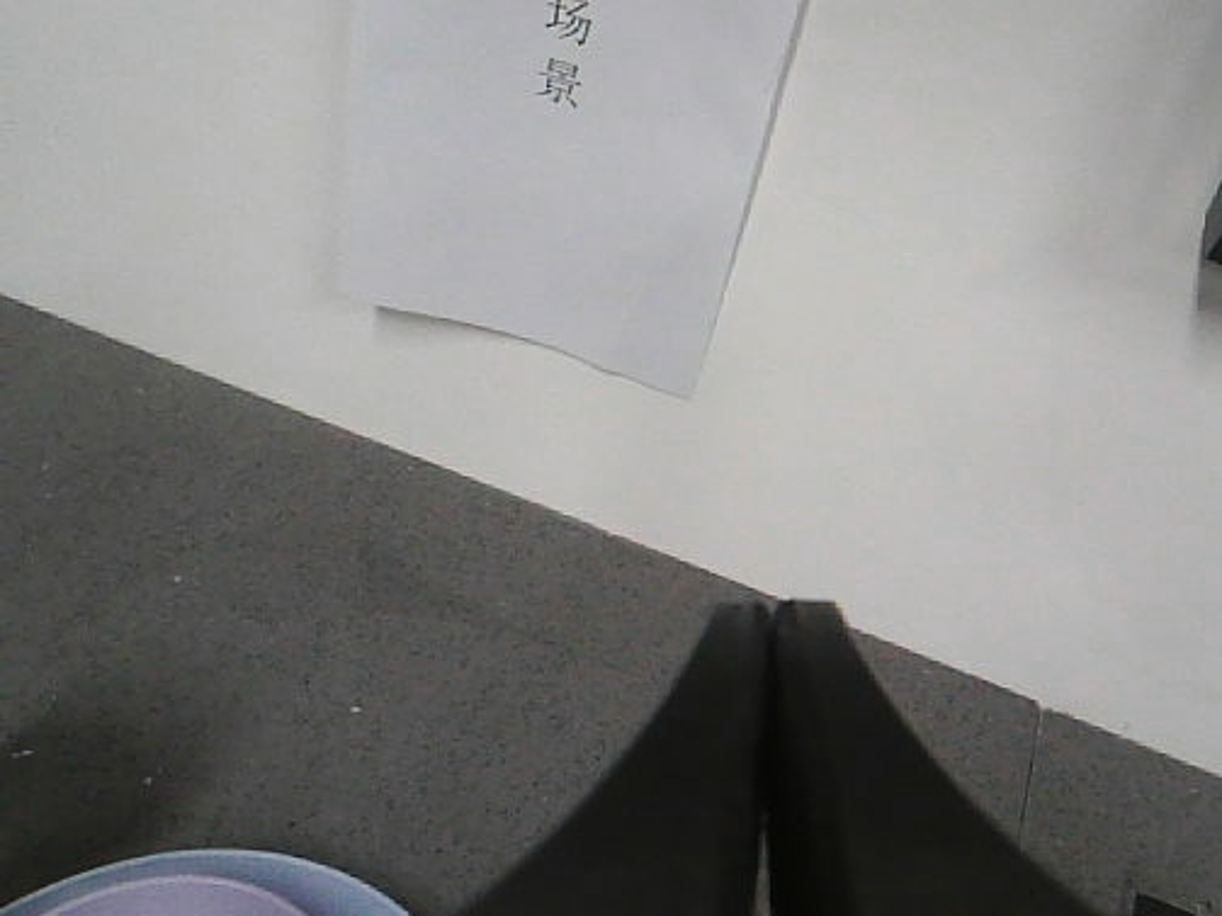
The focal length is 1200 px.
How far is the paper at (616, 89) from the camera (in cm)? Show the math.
Real size ≈ 20.7 cm
Edge pixels: (355, 19), (765, 130)
Apparent size = √((765 − 355)² + (130 − 19)²) = 425 px
Depth = focal length × real size ÷ apparent size = 1200 × 20.7 ÷ 425 = 58.4 cm
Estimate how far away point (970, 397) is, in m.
0.61
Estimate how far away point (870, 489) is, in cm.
65.4
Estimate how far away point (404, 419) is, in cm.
73.2
